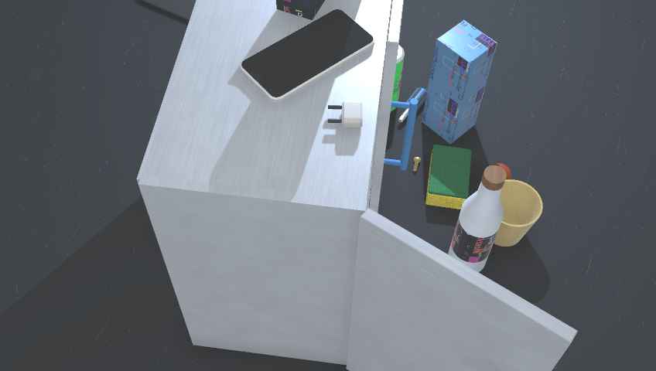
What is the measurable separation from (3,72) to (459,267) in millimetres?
1046

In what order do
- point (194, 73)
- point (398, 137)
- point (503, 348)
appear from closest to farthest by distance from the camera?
point (503, 348) < point (194, 73) < point (398, 137)

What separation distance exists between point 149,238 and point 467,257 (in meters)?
0.502

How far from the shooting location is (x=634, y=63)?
4.757 ft

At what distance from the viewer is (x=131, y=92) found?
139.3 centimetres

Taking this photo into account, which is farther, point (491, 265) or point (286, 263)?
point (491, 265)

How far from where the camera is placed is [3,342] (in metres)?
1.118

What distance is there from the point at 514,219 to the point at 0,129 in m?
0.899

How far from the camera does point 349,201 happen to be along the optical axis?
30.12 inches

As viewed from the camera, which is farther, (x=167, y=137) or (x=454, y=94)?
(x=454, y=94)

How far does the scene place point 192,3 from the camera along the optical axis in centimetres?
151.0

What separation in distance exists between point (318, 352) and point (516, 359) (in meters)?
0.375

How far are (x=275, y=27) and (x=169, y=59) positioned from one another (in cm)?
58.9

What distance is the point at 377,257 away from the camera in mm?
796

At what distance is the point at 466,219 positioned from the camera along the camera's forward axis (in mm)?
1083

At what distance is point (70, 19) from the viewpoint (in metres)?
1.497

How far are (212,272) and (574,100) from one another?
0.804 meters

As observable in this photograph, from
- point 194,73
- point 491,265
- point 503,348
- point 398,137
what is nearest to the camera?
point 503,348

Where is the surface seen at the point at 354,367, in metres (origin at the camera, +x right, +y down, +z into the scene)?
(0.038, 0.257, 1.074)

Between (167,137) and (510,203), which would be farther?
(510,203)

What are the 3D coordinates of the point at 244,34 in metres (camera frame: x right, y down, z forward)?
(-0.099, -0.178, 0.896)

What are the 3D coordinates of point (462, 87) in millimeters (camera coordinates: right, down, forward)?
(214, -156, 1215)

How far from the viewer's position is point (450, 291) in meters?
0.751
